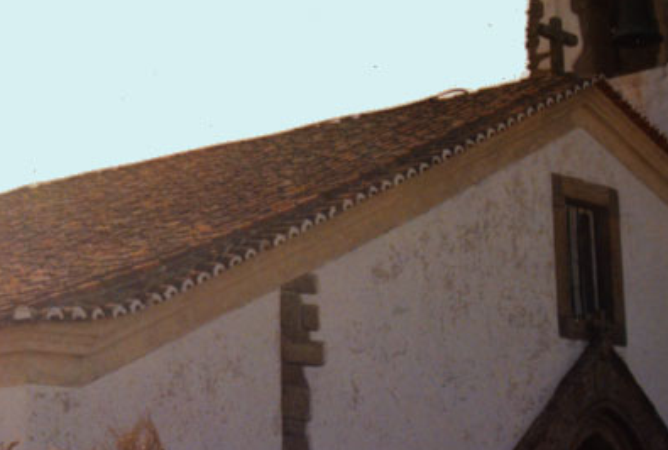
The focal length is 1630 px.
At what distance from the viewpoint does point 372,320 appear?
12.5 meters

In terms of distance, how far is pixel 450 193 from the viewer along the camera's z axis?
44.3 feet

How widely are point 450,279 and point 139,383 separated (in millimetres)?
3434

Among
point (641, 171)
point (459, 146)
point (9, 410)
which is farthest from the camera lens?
point (641, 171)

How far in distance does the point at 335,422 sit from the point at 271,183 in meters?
2.57

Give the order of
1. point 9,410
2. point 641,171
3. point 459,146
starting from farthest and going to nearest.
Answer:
1. point 641,171
2. point 459,146
3. point 9,410

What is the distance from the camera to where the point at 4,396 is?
10669 mm

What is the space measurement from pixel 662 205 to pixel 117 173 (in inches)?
227

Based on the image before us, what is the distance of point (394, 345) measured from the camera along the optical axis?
12.7m

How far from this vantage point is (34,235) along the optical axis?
48.0 feet

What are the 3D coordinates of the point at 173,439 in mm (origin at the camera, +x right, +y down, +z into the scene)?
(-1084, 1447, 10939)

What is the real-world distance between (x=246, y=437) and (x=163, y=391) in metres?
0.76

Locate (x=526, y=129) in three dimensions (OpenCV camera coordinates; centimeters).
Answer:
(168, -84, 1445)

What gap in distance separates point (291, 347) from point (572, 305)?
405 centimetres

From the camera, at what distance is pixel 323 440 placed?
12.0 m

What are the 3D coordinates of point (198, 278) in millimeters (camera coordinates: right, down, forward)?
(-911, 360, 10923)

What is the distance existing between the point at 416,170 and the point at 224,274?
2.22m

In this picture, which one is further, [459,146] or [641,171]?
[641,171]

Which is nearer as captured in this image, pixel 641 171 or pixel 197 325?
pixel 197 325

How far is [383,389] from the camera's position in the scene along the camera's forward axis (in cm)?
1257

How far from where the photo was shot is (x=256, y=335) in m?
11.5

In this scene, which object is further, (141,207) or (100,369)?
(141,207)

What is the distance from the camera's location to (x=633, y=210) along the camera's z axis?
16.1m
